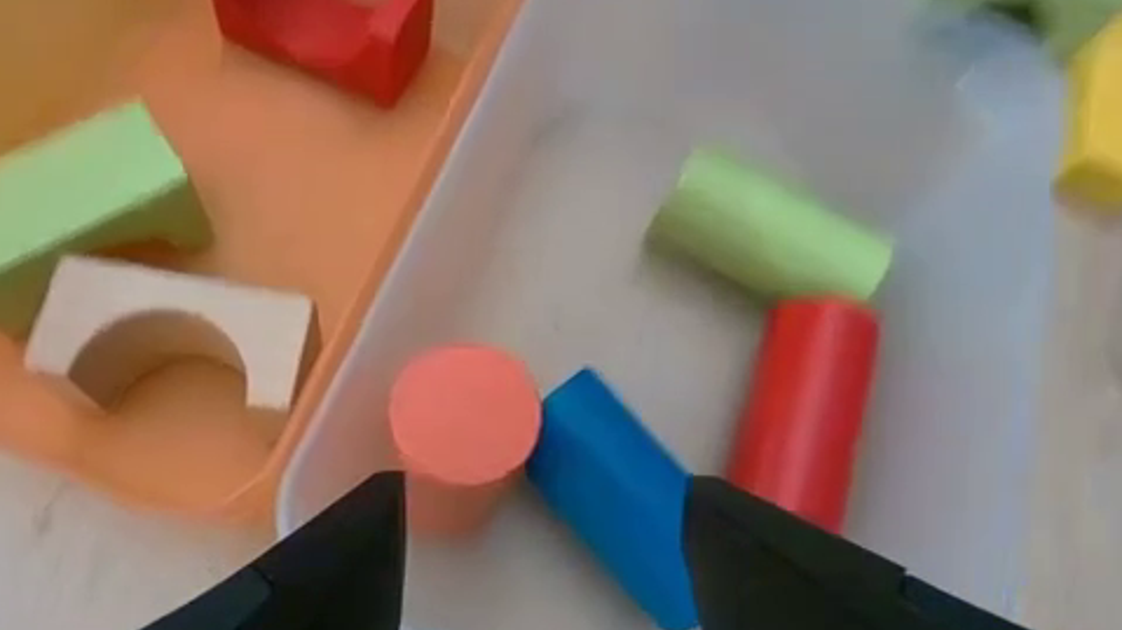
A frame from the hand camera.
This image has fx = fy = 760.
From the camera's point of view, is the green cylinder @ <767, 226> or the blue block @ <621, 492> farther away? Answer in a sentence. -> Comparing the green cylinder @ <767, 226> and the blue block @ <621, 492>, the more distant object is the green cylinder.
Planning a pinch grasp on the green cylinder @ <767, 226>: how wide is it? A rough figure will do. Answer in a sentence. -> The width of the green cylinder @ <767, 226> is 3 centimetres.
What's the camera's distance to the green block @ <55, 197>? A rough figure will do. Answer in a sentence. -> The distance between the lens and the green block @ <55, 197> is 18 centimetres.
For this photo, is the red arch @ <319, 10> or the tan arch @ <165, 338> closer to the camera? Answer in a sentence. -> Of the red arch @ <319, 10> and the tan arch @ <165, 338>, nearest the camera position is the tan arch.
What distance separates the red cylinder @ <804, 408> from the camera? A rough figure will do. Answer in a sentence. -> The scene depth at the red cylinder @ <804, 408> is 19 centimetres.
